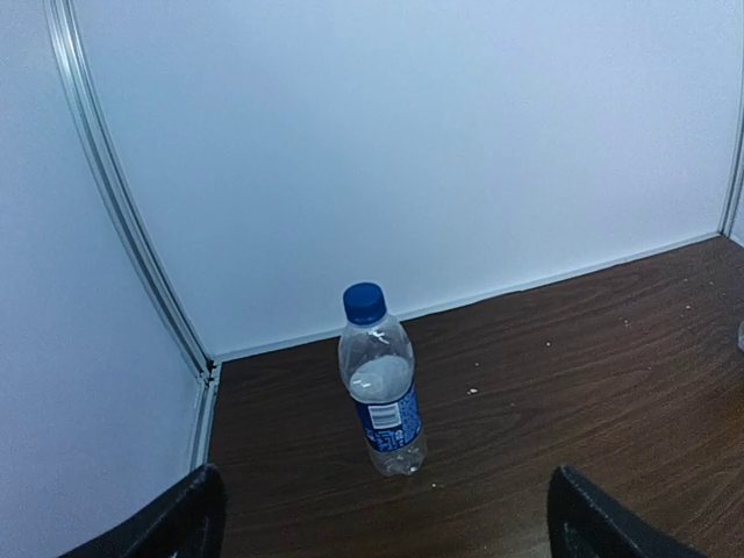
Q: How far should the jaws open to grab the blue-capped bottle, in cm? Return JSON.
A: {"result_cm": 5.8}
